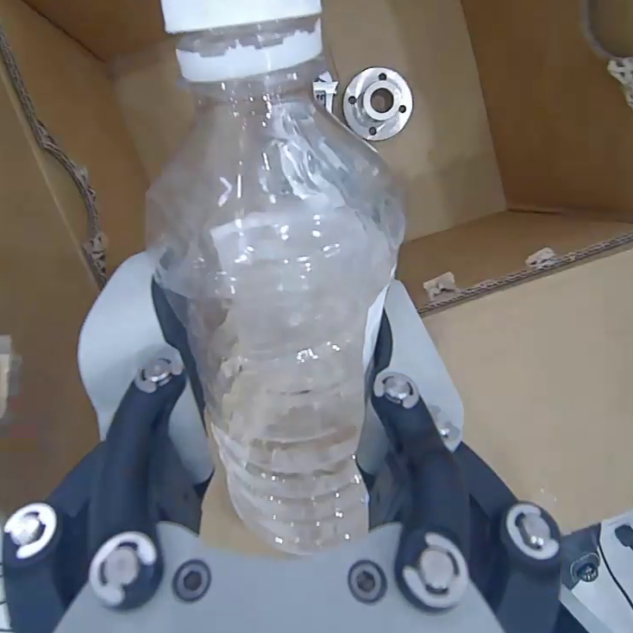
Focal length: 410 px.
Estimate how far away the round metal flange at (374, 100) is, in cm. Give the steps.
Real size ≈ 5.8 cm
Edge pixels: (351, 78), (402, 128)
Size in the image = sqrt((402 - 351)^2 + (128 - 78)^2) = 71 px
Distance from the camera = focal length * real size / size in the image = 410 * 5.8 / 71 = 33.5 cm
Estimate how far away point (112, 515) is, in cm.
6.5
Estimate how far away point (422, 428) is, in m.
0.086
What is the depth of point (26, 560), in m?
0.062
